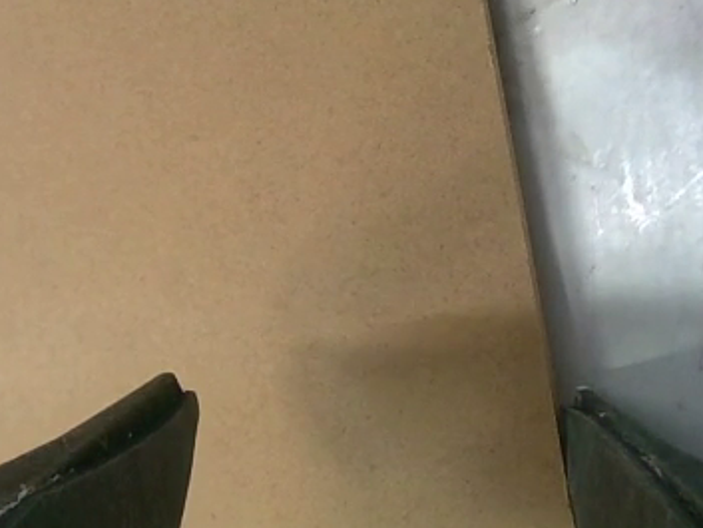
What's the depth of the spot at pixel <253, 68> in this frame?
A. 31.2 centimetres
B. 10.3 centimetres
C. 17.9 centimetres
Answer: C
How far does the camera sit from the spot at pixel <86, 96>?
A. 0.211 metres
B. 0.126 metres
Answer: A
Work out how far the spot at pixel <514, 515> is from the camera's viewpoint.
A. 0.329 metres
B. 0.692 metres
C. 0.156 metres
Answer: C
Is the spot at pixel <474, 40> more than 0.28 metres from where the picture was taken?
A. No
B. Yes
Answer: A
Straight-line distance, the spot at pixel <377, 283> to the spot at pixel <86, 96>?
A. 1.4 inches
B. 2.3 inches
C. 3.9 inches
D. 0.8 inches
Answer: C
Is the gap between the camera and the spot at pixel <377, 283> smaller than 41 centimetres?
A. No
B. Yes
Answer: B
